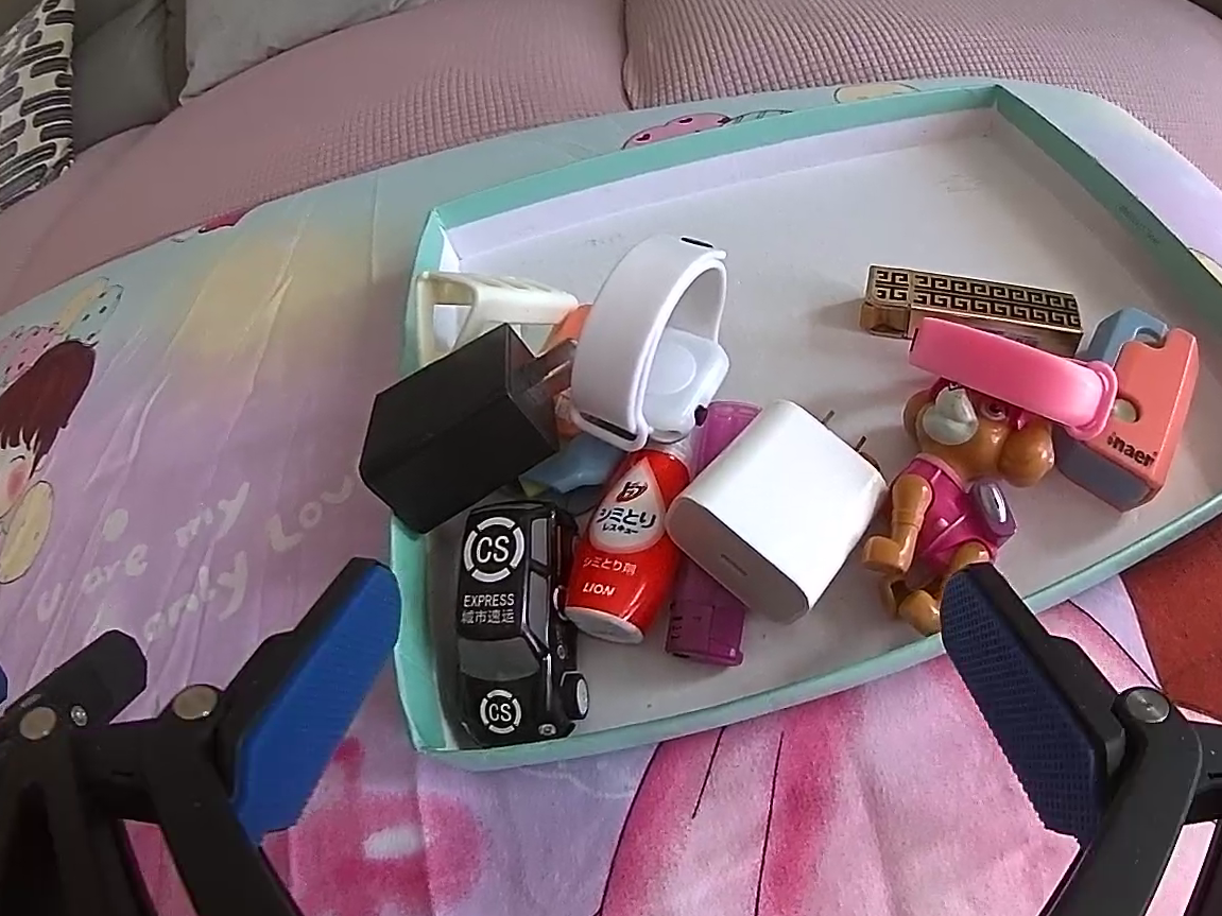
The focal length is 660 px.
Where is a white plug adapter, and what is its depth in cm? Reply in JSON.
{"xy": [776, 506], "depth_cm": 15.3}
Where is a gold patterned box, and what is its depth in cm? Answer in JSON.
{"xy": [973, 305], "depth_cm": 20.6}
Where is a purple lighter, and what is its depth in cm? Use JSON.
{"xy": [707, 618], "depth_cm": 16.1}
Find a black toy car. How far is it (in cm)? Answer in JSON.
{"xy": [511, 628], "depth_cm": 15.0}
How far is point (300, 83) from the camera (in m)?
0.563
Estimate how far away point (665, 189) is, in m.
0.292
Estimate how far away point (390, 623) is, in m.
0.102
